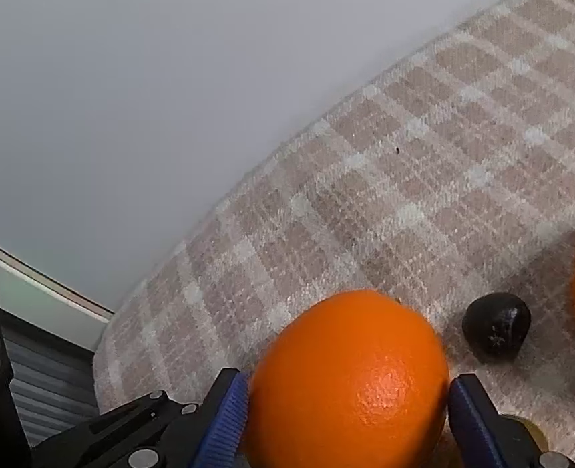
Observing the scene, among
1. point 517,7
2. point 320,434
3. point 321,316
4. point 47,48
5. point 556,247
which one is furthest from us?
point 517,7

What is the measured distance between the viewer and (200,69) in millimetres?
219

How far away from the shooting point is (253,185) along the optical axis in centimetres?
25.7

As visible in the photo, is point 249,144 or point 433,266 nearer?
point 433,266

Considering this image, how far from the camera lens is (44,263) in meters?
0.262

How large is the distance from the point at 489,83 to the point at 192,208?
0.671ft

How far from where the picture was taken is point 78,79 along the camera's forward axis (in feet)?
0.644

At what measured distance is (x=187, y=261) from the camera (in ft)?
0.814

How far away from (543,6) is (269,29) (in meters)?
0.189

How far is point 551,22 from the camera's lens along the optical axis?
0.204 m

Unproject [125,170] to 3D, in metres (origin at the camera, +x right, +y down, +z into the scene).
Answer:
(-0.102, -0.041, 0.243)

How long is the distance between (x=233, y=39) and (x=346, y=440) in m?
0.207

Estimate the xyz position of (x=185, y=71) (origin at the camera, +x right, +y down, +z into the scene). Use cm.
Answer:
(-5.9, -9.3, 21.7)

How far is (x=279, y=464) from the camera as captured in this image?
10.0 cm

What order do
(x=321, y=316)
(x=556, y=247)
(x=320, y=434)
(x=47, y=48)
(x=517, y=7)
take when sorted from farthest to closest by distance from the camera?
(x=517, y=7) > (x=47, y=48) > (x=556, y=247) > (x=321, y=316) > (x=320, y=434)

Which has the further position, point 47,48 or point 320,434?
point 47,48

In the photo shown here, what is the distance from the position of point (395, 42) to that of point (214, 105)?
0.403 ft

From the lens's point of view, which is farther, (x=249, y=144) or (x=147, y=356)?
(x=249, y=144)

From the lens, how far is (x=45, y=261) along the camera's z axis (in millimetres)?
261

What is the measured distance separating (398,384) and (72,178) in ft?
0.738

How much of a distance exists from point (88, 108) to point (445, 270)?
0.677 ft

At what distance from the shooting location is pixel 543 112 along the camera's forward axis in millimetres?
175

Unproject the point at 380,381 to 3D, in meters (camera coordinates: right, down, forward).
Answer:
(0.023, 0.037, 0.097)
